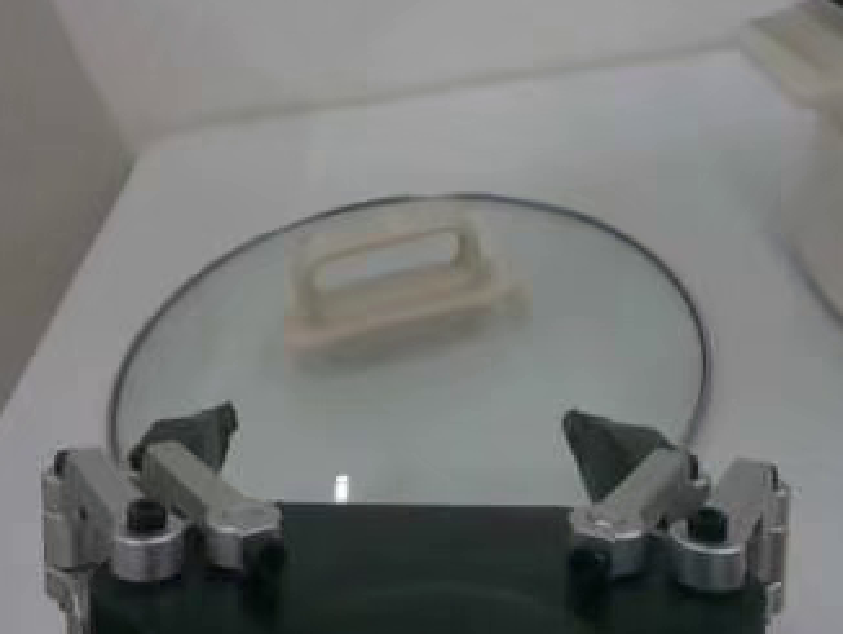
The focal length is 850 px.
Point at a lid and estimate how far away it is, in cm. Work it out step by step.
Position in the image: (404, 329)
Endpoints: (133, 349), (707, 349)
Size in pixels = 707 - 133 = 574 px
Real size: about 28.4 cm
Depth = focal length * real size / size in pixels = 850 * 28.4 / 574 = 42.1 cm
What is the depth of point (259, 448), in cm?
37.4
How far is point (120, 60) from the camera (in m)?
0.675
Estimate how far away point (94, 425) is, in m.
0.402
